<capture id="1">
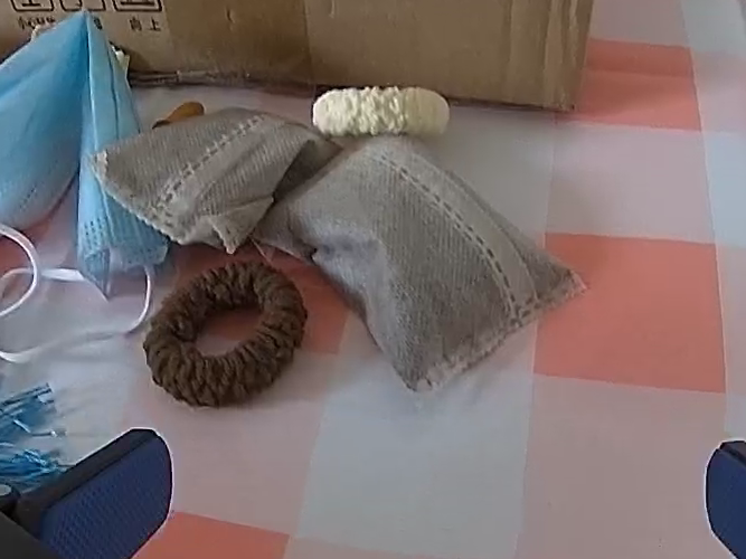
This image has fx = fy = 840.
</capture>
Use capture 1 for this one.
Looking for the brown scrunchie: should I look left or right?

left

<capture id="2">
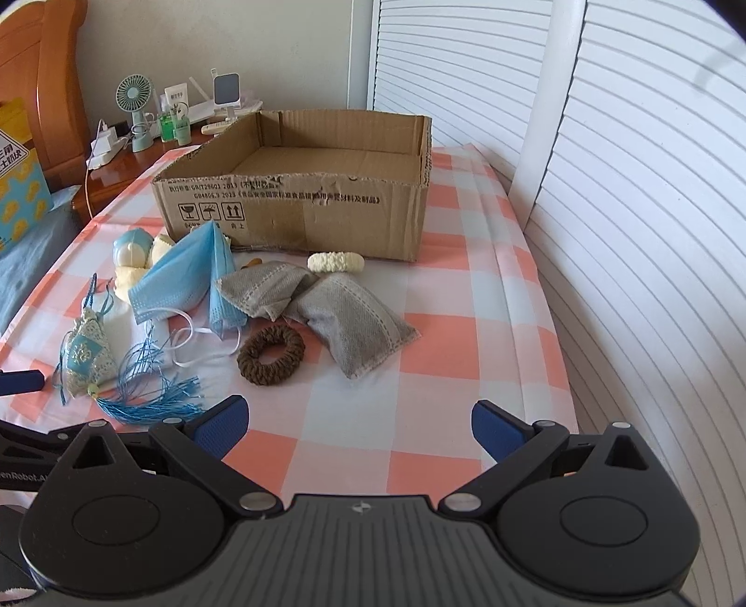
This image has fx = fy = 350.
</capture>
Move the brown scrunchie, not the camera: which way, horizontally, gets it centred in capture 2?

right

